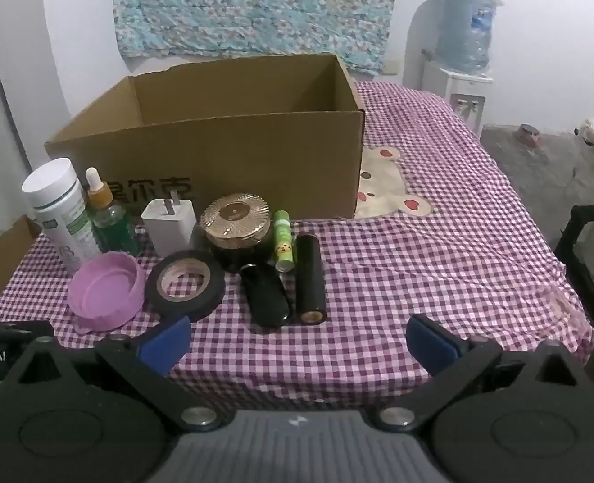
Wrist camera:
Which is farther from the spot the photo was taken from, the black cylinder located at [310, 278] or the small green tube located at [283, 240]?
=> The small green tube
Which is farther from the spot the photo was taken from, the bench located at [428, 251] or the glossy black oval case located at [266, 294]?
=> The bench
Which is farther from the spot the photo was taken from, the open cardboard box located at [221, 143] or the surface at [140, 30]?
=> The surface at [140, 30]
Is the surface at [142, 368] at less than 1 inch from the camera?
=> No
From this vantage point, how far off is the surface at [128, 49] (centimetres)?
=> Approx. 116 centimetres
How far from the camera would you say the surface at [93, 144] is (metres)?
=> Approx. 0.26 metres
